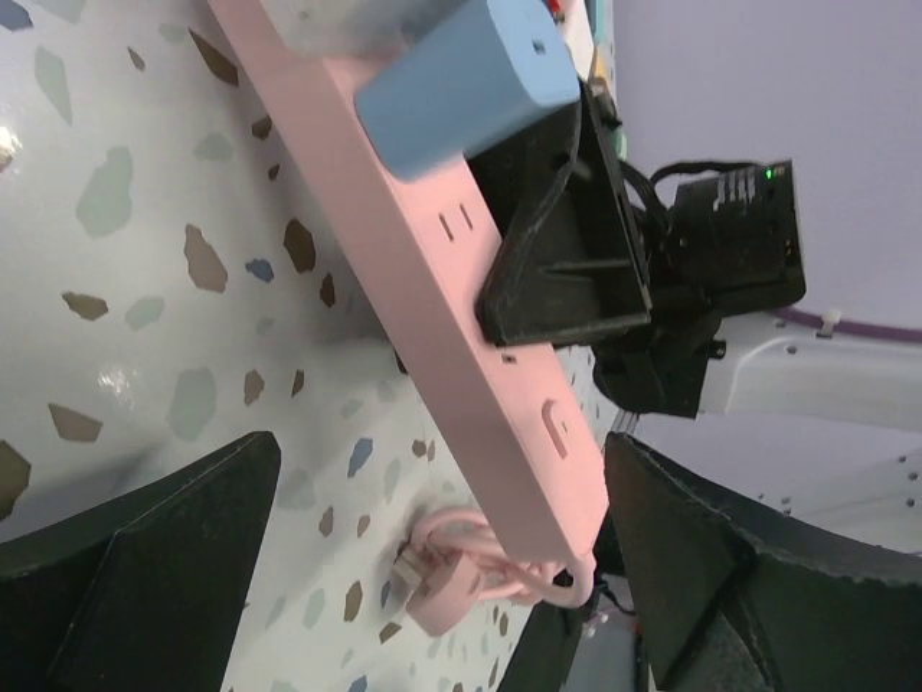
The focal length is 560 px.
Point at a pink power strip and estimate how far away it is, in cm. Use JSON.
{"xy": [418, 241], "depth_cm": 14.2}
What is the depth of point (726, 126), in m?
0.638
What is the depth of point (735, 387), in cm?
31.9
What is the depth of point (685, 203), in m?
0.270
